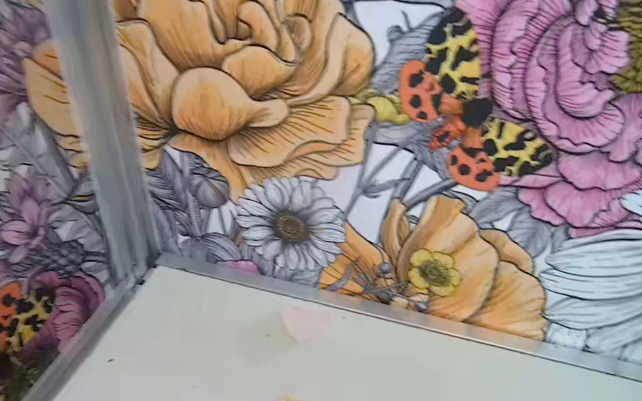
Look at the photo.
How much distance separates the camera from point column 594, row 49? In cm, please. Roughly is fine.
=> 38
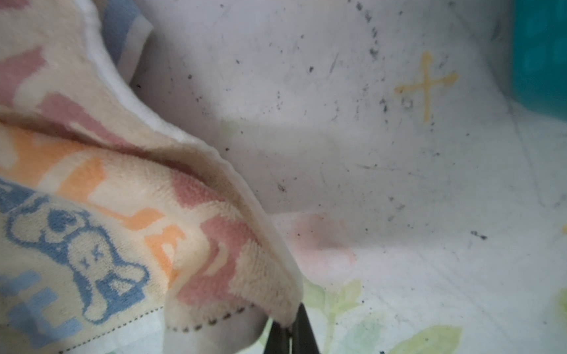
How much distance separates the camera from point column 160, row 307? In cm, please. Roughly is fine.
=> 14
